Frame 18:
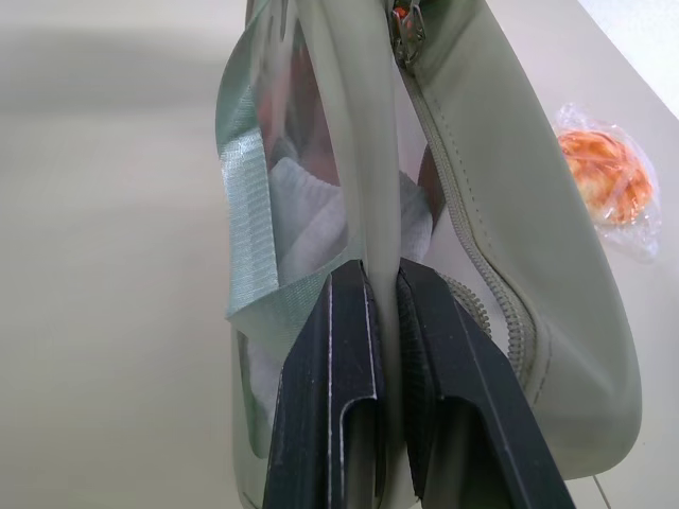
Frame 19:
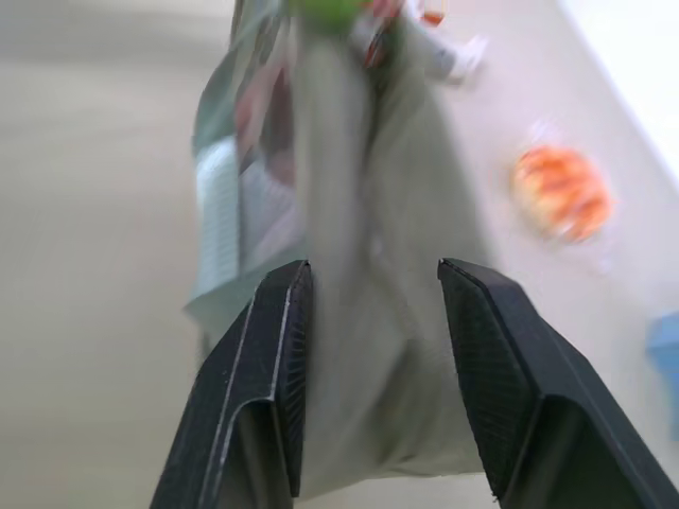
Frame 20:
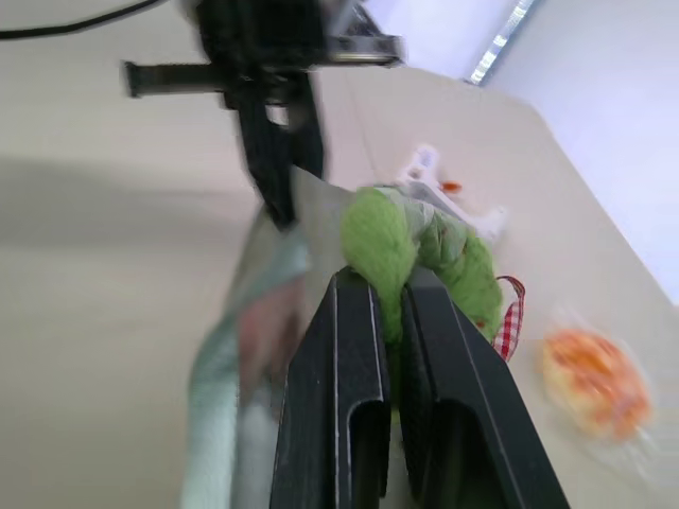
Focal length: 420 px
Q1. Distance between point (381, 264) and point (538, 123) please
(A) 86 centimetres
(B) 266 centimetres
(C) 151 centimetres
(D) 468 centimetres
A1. A

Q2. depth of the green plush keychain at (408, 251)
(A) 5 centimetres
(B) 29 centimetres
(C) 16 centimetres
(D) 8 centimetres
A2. D

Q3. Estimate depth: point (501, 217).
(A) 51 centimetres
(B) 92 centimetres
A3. A

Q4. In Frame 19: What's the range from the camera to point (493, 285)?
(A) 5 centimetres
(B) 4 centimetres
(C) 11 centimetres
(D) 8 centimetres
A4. D

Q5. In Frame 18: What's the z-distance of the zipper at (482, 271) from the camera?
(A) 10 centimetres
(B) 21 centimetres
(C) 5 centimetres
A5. A

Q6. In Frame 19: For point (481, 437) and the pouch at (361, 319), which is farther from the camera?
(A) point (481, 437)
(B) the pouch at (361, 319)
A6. B

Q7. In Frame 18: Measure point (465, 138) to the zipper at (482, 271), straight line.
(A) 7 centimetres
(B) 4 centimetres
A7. B

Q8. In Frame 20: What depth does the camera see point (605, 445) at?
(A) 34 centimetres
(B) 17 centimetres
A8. A

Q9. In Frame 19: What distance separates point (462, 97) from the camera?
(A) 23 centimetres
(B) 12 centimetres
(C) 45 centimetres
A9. C

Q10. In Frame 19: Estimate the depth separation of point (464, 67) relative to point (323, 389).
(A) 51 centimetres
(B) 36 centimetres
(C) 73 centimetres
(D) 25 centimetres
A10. B

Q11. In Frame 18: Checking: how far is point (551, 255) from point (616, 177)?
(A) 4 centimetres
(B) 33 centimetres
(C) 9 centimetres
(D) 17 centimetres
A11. B

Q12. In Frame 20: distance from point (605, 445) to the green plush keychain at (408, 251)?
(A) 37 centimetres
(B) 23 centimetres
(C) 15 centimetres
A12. A

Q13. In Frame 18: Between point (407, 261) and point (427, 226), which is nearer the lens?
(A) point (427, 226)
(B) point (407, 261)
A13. B

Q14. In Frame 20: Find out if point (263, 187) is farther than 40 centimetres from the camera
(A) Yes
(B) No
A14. B

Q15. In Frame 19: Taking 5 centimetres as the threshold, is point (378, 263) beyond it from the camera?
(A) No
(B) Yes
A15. B

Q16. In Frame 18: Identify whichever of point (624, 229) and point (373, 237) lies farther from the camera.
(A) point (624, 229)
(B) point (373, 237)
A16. A

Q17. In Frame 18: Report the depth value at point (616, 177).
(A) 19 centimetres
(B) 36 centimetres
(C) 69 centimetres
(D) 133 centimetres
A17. B

